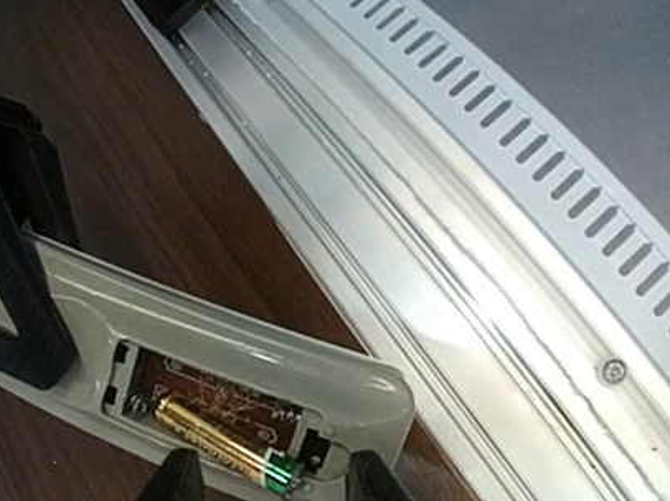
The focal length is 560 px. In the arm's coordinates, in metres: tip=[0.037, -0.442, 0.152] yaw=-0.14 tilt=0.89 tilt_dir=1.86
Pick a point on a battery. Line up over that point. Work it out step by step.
Battery: at (271, 468)
Where the gripper would land: (427, 422)
Gap right in the picture ≈ -0.016 m
Gap up in the picture ≈ -0.003 m
Picture right, in the arm's axes = (cos(yaw), sin(yaw)) = (cos(-0.14), sin(-0.14)) = (0.990, -0.140)
Picture up, in the arm's axes = (-sin(yaw), cos(yaw)) = (0.140, 0.990)
Move = gap right · picture right + gap up · picture up = -0.016 · (0.990, -0.140) + (-0.003) · (0.140, 0.990) = (-0.016, -0.001) m
Goal = tip + move = (0.037, -0.442) + (-0.016, -0.001) = (0.021, -0.443) m
Length of the move = √((-0.016)² + (-0.001)²) = 0.016 m
Lined up to begin with (within 0.02 m)? 0.016 < 0.02, so yes
